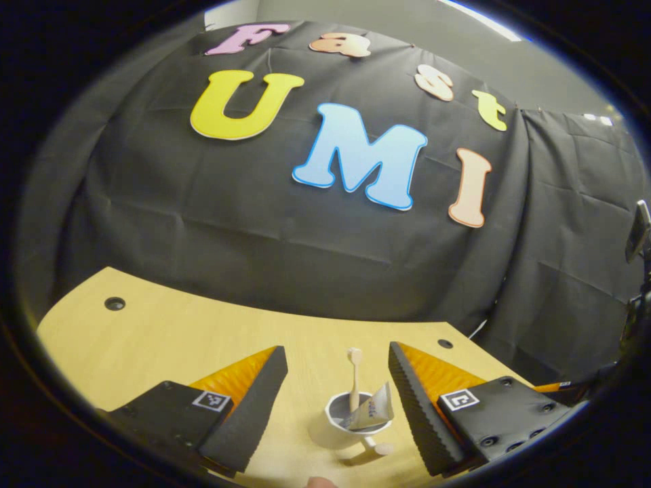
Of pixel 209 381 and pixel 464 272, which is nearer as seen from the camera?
pixel 209 381

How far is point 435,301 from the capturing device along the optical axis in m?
0.78

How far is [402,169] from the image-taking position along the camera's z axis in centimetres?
67.6

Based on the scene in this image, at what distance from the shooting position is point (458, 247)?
0.73m

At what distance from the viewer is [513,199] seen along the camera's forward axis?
26.91 inches

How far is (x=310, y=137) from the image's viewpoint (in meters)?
0.61

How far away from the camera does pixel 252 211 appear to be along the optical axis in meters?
0.62

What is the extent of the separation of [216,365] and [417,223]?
73.8 centimetres

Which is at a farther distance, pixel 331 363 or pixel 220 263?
pixel 220 263

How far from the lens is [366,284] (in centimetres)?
73.3

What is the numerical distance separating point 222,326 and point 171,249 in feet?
1.17

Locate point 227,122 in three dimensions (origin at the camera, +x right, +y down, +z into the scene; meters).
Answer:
(-0.327, -0.452, 0.554)

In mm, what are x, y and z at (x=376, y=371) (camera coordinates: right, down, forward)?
(110, 324, 400)

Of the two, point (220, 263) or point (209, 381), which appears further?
point (220, 263)

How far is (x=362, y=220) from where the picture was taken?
692 millimetres

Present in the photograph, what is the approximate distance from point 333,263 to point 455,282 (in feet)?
1.72

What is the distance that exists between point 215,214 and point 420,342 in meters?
0.77

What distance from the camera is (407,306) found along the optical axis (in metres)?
0.77

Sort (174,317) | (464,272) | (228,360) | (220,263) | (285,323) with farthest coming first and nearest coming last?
(464,272), (220,263), (285,323), (174,317), (228,360)

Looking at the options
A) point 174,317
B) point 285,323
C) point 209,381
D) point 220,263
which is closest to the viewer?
point 209,381

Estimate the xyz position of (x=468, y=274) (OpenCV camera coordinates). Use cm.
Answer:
(59.3, 13.9, 75.1)

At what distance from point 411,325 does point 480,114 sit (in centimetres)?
112.4

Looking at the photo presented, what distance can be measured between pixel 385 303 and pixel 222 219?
0.66 meters
